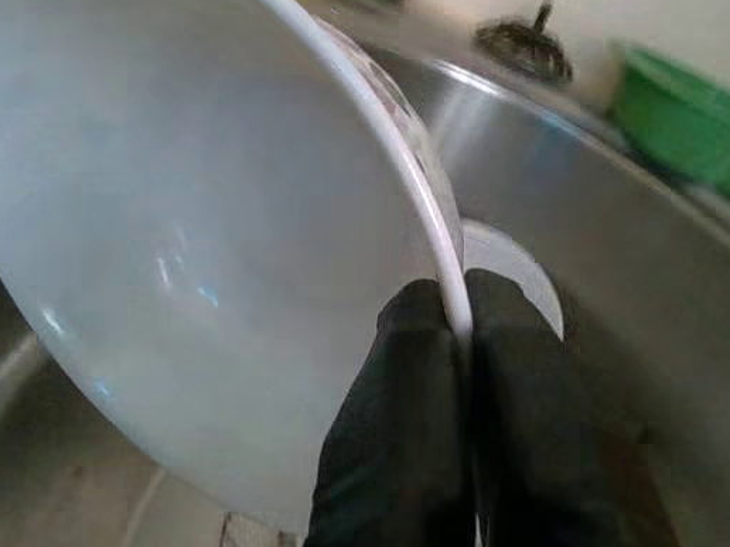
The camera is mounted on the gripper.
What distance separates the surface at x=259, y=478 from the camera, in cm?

Looks like 15.4 cm.

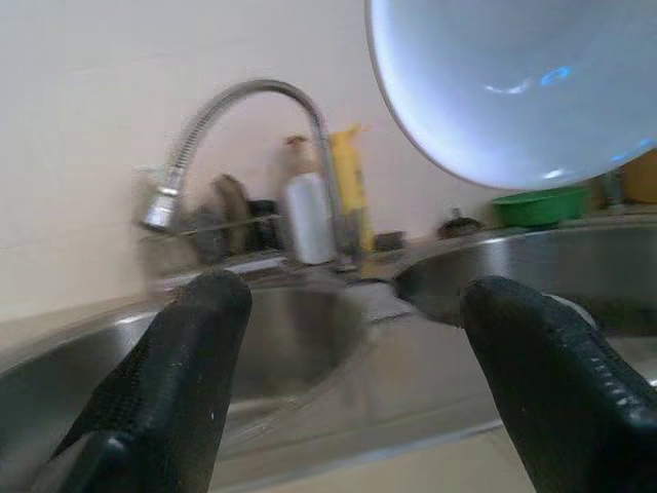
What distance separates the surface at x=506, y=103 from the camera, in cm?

Looks like 15.1 cm.

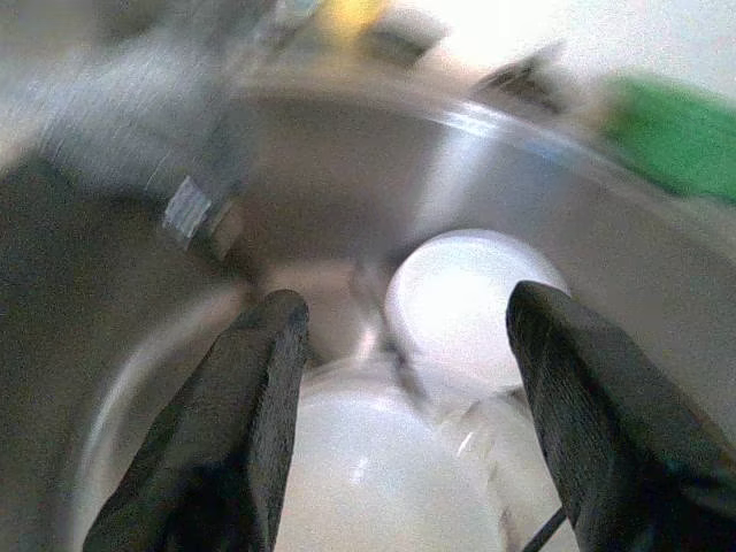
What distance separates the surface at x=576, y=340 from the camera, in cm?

Looks like 7.2 cm.

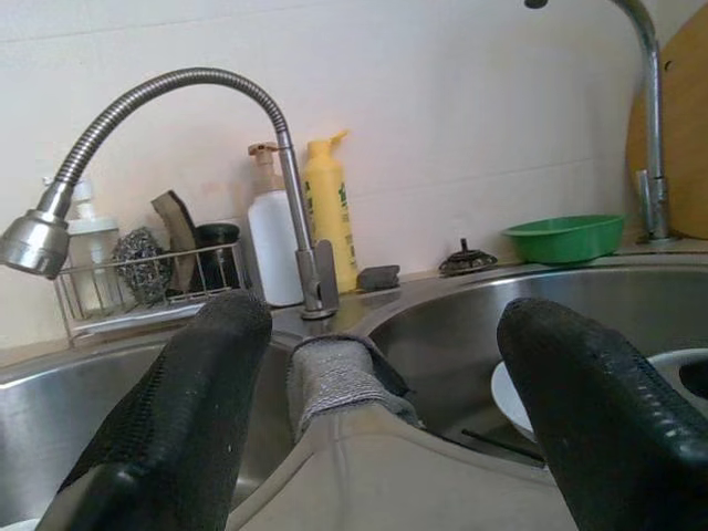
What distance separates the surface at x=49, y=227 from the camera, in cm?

Looks like 29.2 cm.

